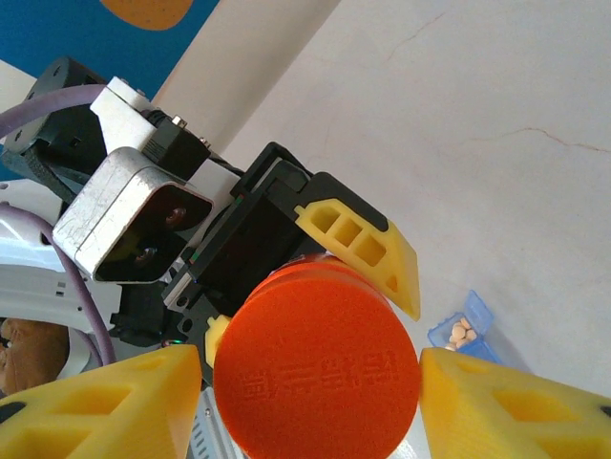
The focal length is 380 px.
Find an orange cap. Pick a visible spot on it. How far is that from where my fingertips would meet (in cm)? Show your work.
Where the fingertips would meet: pixel (309, 363), depth ≈ 9.4 cm
Orange cap: pixel (317, 370), depth ≈ 8.5 cm
Forward = object depth − fingertip depth = 8.5 − 9.4 = -0.9 cm
Right of the fingertips ≈ 0.2 cm
Down from the fingertips ≈ -0.2 cm
Total distance = √(forward² + right² + down²) = √((-0.9)² + 0.2² + (-0.2)²) = 0.9 cm
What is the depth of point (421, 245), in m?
0.39
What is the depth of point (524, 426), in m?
0.06
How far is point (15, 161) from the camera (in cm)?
18.2
